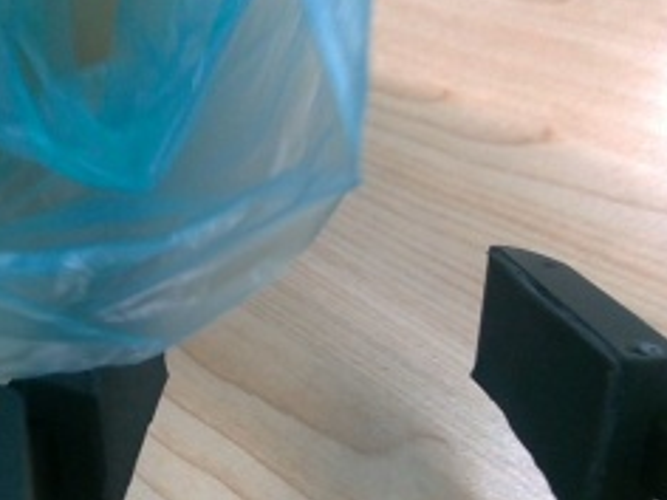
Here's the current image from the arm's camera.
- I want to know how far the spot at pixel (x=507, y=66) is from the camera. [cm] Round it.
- 21 centimetres.
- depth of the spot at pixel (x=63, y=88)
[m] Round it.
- 0.20 metres.
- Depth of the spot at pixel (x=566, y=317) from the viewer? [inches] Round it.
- 3 inches.
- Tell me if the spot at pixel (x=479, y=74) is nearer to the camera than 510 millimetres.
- Yep.
